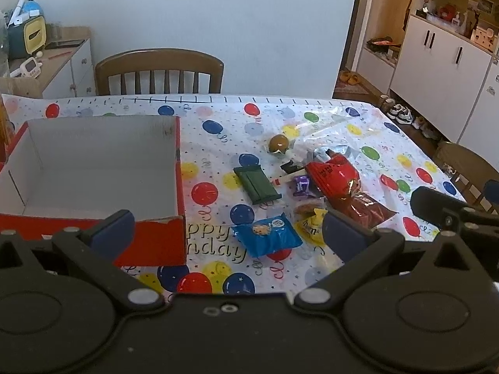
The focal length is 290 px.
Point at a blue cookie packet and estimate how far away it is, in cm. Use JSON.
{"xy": [267, 236], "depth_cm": 37.8}
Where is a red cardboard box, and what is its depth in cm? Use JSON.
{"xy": [70, 171], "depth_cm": 47.4}
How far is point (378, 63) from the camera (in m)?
2.660
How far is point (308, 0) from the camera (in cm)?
123.9
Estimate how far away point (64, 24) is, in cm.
109.3
